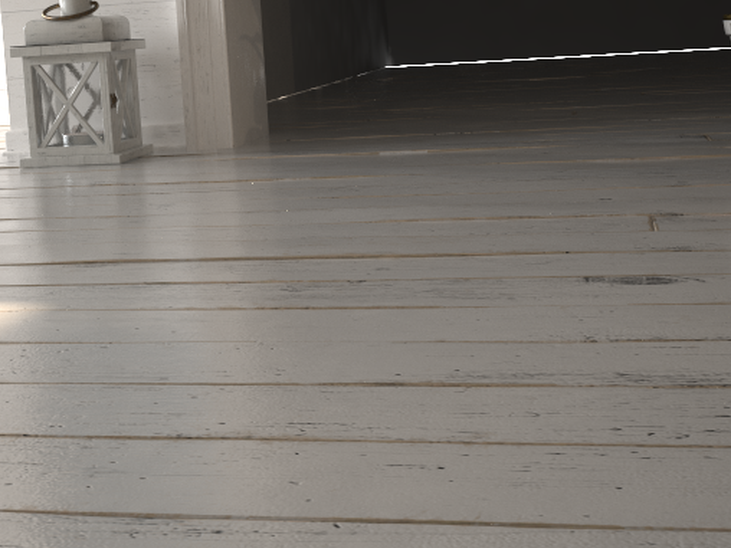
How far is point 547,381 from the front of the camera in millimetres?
1157

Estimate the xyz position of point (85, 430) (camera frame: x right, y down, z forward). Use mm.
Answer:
(-236, 132, 1073)

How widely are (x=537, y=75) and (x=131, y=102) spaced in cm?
366

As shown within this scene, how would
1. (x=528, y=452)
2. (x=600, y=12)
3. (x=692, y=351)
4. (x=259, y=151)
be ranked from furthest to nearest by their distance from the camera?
(x=600, y=12) > (x=259, y=151) > (x=692, y=351) > (x=528, y=452)

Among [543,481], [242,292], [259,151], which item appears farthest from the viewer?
[259,151]

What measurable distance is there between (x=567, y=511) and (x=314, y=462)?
0.67 feet

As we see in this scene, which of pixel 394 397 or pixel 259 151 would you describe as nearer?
pixel 394 397

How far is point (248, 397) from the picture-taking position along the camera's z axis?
115 cm

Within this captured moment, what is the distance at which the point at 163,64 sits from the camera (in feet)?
11.8

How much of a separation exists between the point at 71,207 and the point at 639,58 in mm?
6266

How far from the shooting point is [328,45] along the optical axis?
720 cm

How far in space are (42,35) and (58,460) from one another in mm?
2500

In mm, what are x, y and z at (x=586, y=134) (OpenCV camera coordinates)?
(579, -369, 3380)

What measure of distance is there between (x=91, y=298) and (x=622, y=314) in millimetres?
662

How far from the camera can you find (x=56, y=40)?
3293mm

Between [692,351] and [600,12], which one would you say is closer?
[692,351]

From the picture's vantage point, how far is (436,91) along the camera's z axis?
580 centimetres

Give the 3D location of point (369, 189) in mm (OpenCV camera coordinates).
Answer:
(7, -169, 2531)

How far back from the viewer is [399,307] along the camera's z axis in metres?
1.48

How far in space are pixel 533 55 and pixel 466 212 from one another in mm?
7384

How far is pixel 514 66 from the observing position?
7982mm

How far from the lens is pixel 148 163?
3.29 m

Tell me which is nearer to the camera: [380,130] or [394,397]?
[394,397]
